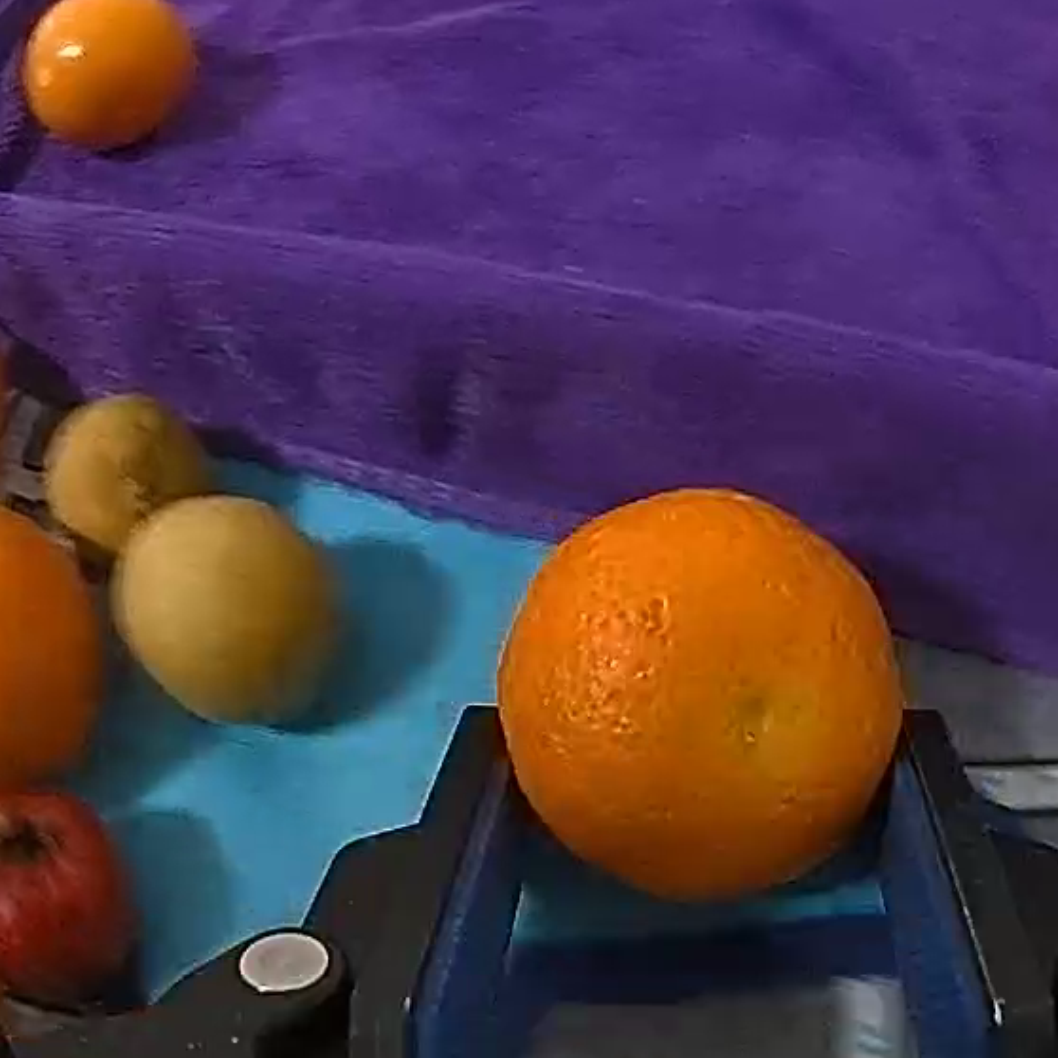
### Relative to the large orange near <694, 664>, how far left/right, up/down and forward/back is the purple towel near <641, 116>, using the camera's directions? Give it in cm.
Left: 1cm, up: 8cm, forward: 11cm

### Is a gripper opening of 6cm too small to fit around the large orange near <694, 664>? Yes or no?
No

